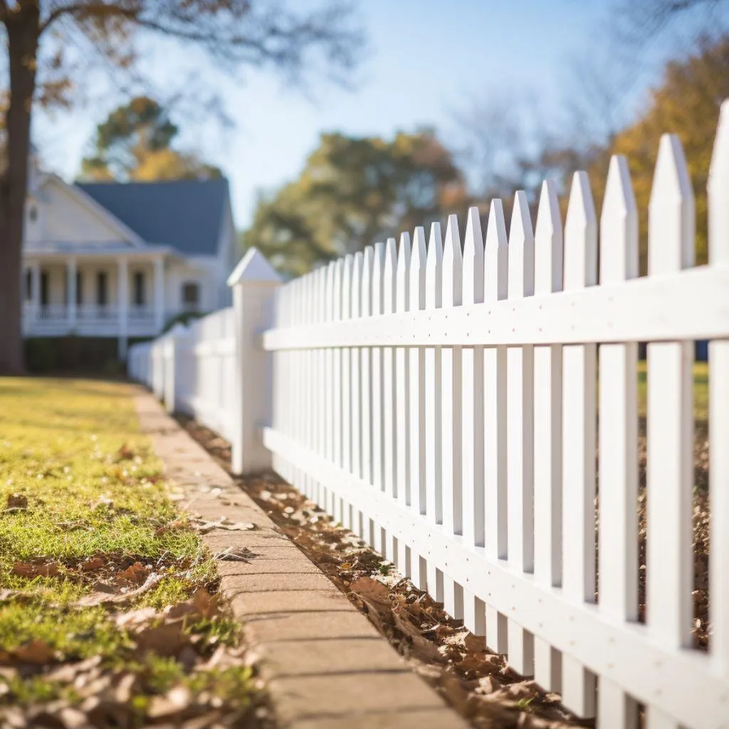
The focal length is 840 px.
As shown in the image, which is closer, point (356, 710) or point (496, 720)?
point (356, 710)

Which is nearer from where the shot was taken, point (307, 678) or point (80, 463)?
point (307, 678)

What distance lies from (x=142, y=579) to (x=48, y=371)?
2569 centimetres

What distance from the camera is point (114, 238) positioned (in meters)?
32.0

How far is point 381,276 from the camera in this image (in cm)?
405

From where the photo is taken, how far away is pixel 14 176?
22.5 metres

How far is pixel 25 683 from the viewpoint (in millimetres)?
2000

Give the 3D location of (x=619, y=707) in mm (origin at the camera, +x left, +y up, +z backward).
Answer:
(-632, -848, -2084)

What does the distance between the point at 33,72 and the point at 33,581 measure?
2254 centimetres

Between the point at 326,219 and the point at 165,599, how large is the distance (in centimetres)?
5024

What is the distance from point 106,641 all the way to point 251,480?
4.01 m

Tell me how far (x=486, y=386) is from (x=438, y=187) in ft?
157

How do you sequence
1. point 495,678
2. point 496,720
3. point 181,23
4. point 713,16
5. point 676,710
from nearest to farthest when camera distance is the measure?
1. point 676,710
2. point 496,720
3. point 495,678
4. point 713,16
5. point 181,23

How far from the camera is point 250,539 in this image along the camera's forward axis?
3.55 meters

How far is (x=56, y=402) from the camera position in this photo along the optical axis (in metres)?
12.7

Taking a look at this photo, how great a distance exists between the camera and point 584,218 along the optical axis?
2.29m

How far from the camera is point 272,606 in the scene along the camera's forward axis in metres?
2.60

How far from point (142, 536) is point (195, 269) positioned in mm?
31562

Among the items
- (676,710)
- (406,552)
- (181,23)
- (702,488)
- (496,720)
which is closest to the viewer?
(676,710)

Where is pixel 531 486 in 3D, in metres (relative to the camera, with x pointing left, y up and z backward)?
(-0.52, -0.38, -2.64)

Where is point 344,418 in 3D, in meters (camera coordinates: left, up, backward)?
(0.11, -0.29, -4.55)

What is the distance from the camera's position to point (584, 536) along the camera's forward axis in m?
2.28

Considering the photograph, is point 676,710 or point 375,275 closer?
point 676,710
